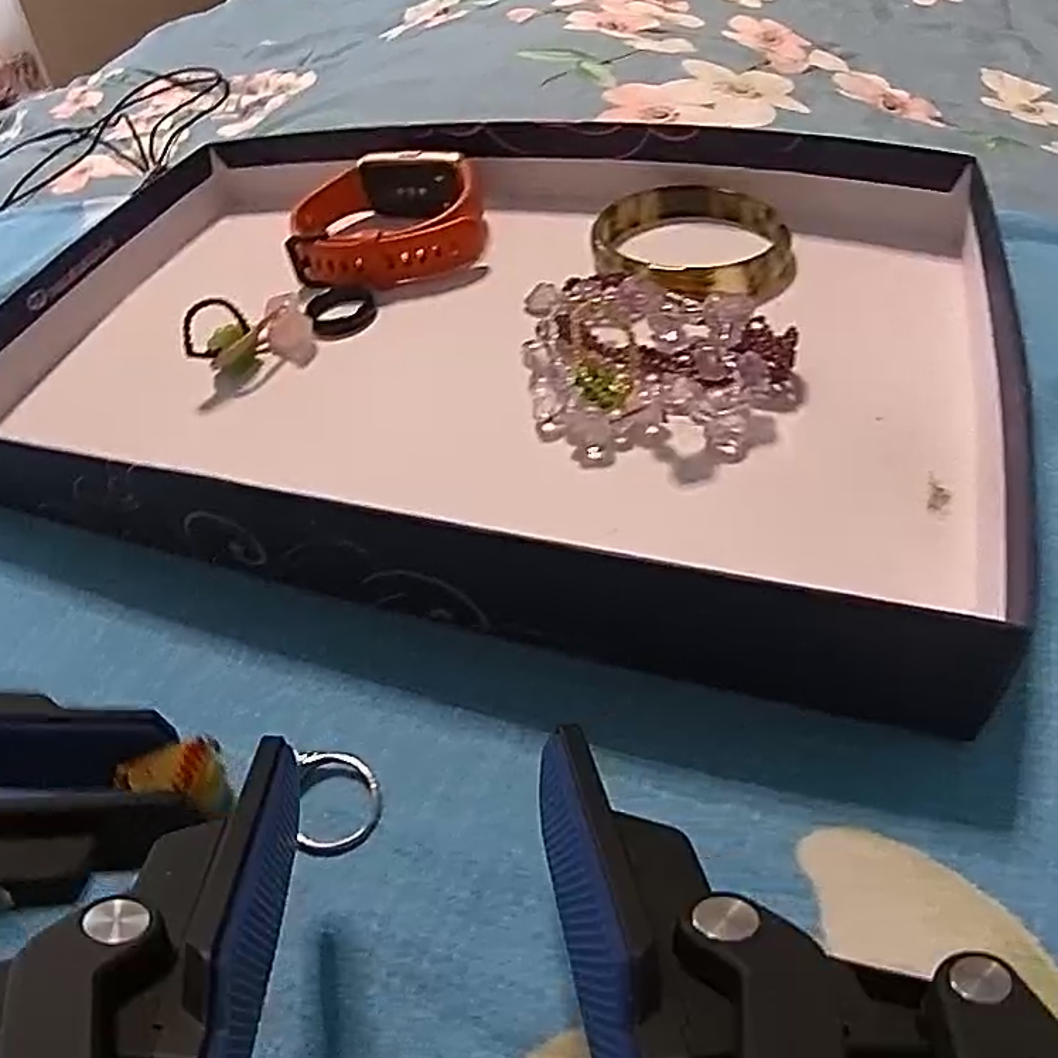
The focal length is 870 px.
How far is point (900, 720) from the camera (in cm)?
13.1
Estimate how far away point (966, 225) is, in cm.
21.5
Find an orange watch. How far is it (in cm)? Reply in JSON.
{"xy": [429, 190], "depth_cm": 28.7}
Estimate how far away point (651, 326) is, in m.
0.218
